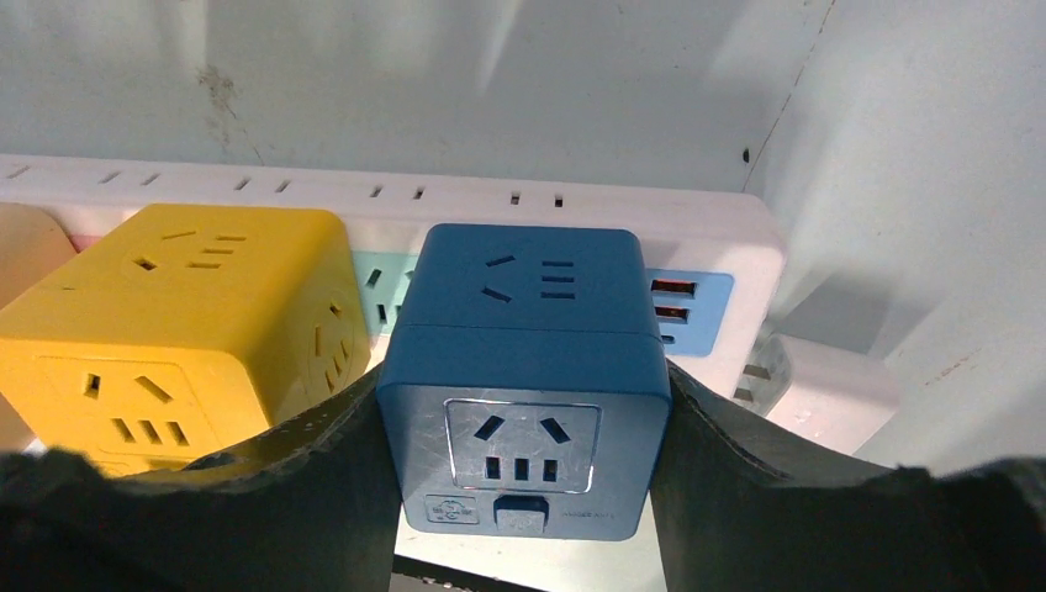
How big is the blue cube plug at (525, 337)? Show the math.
True span ≈ 7.5 cm
Edge pixels: (518, 535), (530, 227)
Span in the image = sqrt((530 - 518)^2 + (535 - 227)^2) = 308 px
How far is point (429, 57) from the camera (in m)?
0.150
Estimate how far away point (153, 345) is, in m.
0.102
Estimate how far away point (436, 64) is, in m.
0.151
